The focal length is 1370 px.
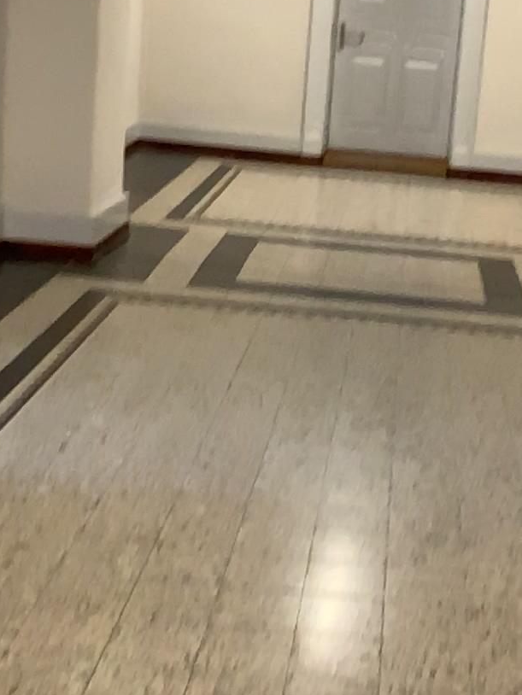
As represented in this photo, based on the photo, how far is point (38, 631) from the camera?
3122mm

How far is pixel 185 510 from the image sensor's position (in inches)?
151

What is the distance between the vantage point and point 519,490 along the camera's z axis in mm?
4102

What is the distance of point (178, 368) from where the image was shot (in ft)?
16.5

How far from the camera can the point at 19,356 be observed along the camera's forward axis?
5029 millimetres
